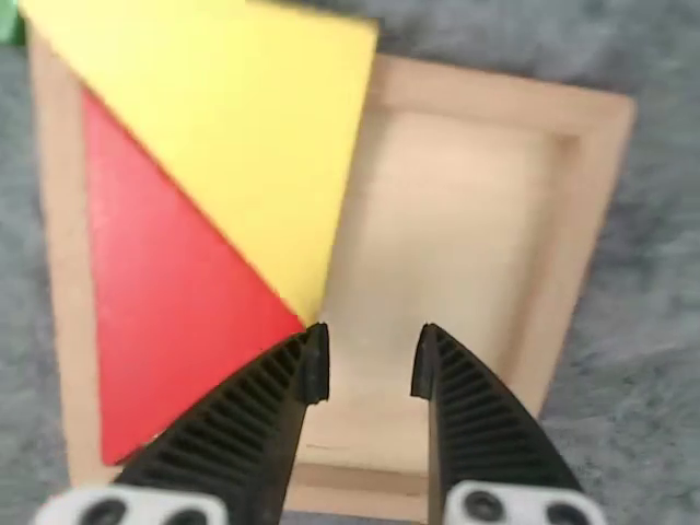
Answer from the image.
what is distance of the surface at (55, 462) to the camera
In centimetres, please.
14.6cm
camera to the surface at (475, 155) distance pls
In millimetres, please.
113mm
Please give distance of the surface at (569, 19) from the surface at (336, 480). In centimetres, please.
13.4cm
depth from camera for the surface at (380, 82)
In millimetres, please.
105mm
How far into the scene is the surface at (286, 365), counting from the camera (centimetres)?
10.9cm
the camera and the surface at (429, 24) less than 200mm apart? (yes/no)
Yes
